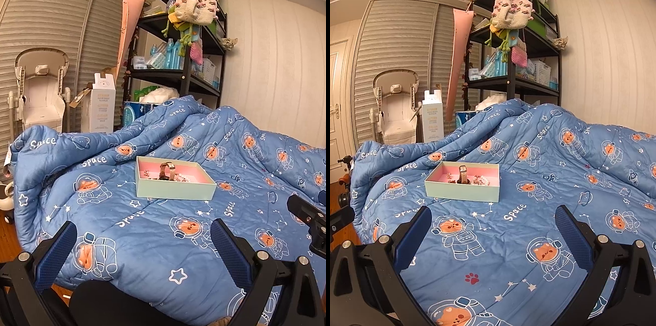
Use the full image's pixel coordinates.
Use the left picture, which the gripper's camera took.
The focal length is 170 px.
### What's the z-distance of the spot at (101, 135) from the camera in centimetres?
49.1 centimetres

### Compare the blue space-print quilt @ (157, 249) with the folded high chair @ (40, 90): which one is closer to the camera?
the blue space-print quilt

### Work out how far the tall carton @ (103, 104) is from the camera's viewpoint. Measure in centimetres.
69.9 centimetres

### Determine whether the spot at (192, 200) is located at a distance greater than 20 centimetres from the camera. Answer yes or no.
yes

